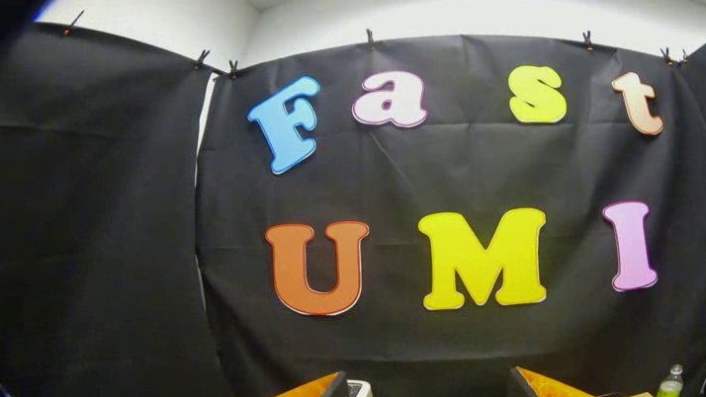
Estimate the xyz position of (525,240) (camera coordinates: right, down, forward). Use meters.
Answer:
(0.455, 0.120, 0.742)

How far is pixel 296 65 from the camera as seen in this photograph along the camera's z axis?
1.054 metres

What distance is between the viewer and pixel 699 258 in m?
0.506

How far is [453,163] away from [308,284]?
562 millimetres

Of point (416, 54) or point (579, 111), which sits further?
point (416, 54)

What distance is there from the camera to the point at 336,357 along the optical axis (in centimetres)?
80.3

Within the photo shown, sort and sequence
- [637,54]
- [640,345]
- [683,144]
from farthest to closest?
[637,54] → [683,144] → [640,345]

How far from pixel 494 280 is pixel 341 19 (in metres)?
1.303

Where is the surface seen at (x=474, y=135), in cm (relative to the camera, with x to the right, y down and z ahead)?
(33.5, -21.3, 84.4)

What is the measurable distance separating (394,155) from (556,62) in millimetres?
689

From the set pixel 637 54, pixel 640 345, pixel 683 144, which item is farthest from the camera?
pixel 637 54

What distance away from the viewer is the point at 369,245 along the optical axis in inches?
33.41

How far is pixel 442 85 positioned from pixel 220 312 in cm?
107.6

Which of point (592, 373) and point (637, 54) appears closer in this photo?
point (592, 373)

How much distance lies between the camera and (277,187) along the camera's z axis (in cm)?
95.6

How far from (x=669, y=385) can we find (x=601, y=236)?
513 mm

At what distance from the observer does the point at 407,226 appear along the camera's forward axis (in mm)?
834

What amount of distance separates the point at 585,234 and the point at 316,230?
2.508 ft

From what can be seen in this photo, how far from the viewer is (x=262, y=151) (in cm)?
100.0

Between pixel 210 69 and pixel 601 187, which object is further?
pixel 210 69

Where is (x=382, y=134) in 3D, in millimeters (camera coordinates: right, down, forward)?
(78, -212, 907)

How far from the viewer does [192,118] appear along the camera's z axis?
3.235 ft

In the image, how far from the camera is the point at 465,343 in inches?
28.46
